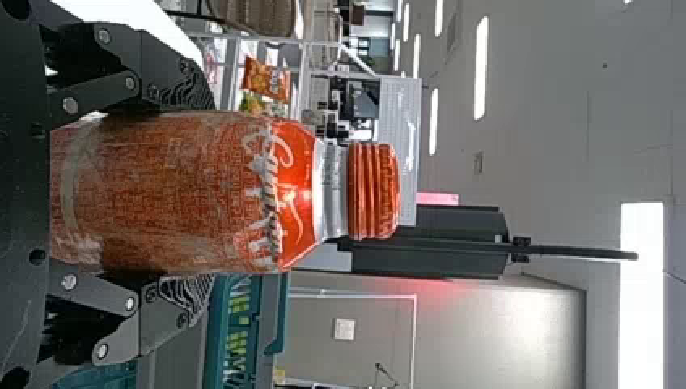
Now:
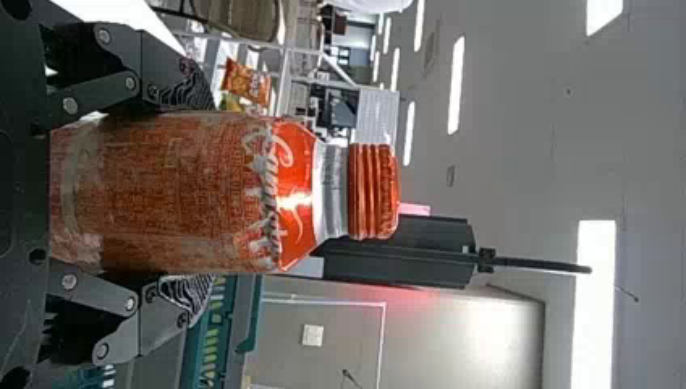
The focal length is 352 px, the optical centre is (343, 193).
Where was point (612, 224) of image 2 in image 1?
[659, 206]
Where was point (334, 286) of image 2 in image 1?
[363, 279]
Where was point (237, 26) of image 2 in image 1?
[254, 24]
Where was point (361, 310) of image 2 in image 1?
[392, 303]
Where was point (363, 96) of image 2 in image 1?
[384, 86]
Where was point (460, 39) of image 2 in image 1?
[483, 20]
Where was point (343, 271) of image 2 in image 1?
[371, 264]
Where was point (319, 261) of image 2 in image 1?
[347, 255]
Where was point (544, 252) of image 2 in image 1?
[583, 238]
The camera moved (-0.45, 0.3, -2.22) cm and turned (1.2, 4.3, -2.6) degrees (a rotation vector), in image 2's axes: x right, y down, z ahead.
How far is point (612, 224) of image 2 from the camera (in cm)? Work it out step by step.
Match in image 1: (659, 206)
Lens distortion: small
Without the rotation = (659, 206) rotated by (-1.2, -4.3, 2.6) degrees = (614, 225)
Shift in x = 614 − 612 = 2 px, too small to triangulate
Depth ≈ 186.6 cm
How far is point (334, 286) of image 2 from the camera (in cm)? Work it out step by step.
Match in image 1: (363, 279)
Lens distortion: small
Without the rotation = (363, 279) rotated by (-1.2, -4.3, 2.6) degrees = (332, 287)
Shift in x = 332 − 334 = -2 px, too small to triangulate
Depth ≈ 231.8 cm
